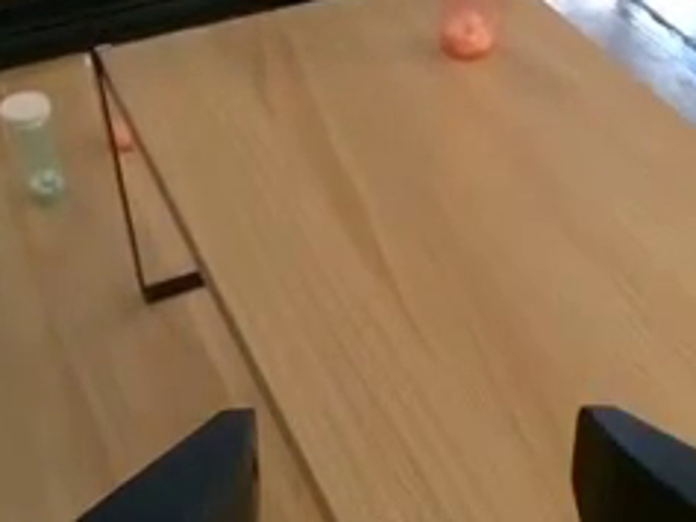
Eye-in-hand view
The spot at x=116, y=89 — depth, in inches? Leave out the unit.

15.1

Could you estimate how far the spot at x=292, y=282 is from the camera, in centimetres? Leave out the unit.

30.4

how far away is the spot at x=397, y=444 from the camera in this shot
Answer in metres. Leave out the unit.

0.259

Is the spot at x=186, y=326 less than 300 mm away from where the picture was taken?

no

